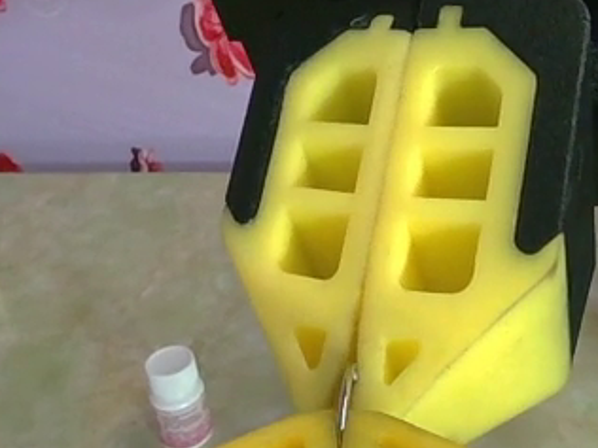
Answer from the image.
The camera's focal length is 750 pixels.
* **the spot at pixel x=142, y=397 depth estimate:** 448 mm
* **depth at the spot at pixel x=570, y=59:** 100 mm
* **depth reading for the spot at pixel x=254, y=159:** 116 mm
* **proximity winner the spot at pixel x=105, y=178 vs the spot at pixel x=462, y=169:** the spot at pixel x=462, y=169
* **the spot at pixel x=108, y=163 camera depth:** 833 mm
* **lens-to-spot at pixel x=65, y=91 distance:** 802 mm
